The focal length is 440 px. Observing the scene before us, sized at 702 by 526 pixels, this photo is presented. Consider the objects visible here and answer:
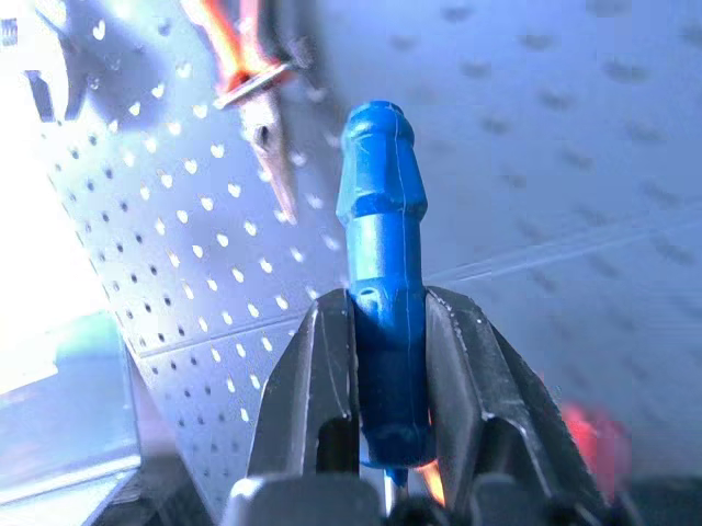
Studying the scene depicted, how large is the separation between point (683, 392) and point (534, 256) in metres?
0.084

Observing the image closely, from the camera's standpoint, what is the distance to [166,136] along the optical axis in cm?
25.7

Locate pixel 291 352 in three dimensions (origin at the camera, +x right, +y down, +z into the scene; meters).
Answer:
(-0.011, 0.016, 0.081)

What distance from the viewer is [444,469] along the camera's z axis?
7.4cm

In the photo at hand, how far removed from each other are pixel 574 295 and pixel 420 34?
128mm

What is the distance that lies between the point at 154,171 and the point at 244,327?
114 mm

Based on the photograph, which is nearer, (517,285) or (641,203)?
(641,203)

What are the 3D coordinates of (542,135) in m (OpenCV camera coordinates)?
(0.076, -0.052, 0.170)

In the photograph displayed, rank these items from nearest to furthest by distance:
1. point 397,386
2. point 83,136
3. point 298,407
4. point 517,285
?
point 298,407, point 397,386, point 517,285, point 83,136

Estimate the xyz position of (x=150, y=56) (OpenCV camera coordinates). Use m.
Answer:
(-0.112, -0.118, 0.242)

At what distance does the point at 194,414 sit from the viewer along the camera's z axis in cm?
33.9

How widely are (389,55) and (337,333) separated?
148 mm

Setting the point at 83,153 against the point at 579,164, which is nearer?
the point at 579,164

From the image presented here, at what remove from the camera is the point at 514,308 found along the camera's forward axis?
0.654ft

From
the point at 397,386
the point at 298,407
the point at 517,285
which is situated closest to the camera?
the point at 298,407

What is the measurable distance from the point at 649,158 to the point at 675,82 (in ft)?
0.085

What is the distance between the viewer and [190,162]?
254mm

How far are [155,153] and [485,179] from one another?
19.8 cm

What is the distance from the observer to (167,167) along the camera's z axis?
0.265 meters

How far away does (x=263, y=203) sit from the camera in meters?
0.239

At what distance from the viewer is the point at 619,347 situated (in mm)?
185

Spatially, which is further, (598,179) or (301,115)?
(301,115)

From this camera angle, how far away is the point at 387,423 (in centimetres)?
8.7
